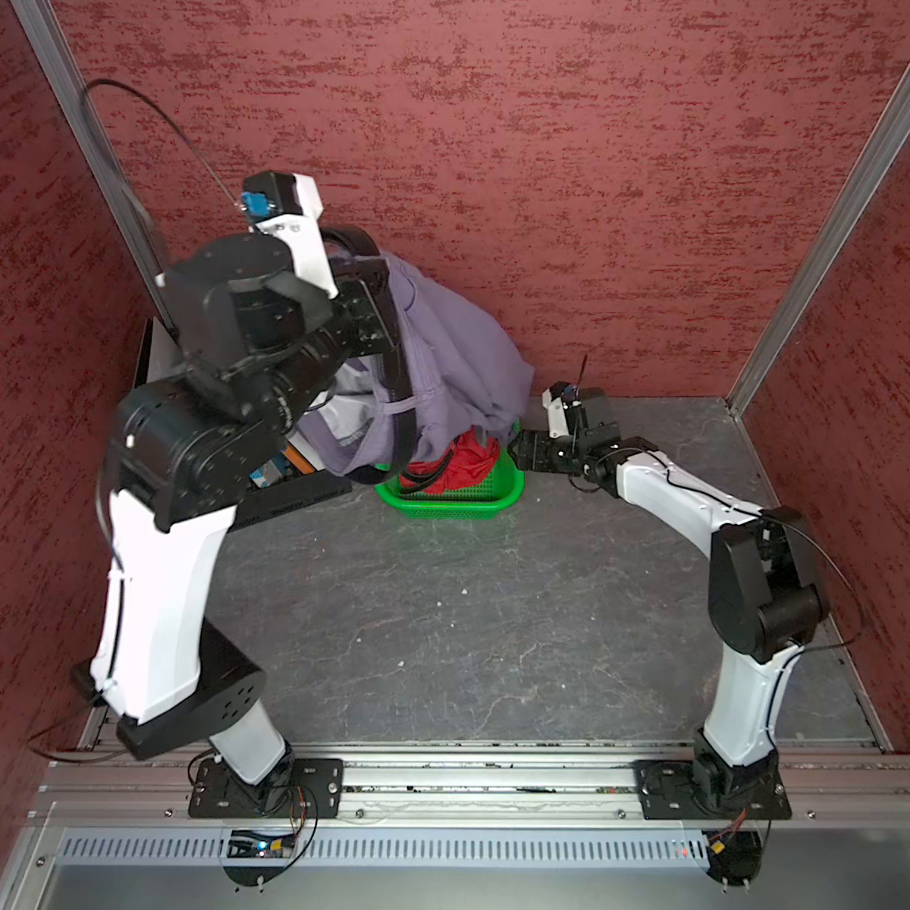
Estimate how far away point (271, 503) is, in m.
1.004
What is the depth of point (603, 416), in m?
0.763
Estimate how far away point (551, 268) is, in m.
1.010
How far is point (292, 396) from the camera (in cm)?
36.6
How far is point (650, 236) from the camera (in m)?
0.965
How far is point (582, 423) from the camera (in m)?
0.766
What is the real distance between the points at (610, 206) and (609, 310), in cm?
21.6
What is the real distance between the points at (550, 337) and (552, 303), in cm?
8.1
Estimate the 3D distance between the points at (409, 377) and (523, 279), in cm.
55.0
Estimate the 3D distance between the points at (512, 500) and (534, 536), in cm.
11.3
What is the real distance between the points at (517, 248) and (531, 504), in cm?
47.2
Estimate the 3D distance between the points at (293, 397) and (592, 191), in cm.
74.1
